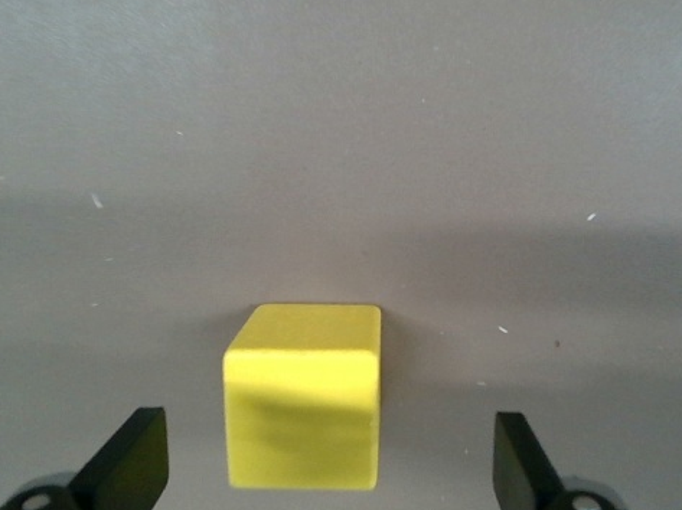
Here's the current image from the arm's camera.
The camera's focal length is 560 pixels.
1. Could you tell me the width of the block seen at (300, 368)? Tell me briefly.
5.0 centimeters, roughly.
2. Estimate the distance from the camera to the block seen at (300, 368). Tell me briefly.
The block seen at (300, 368) sits about 18.1 centimeters away.
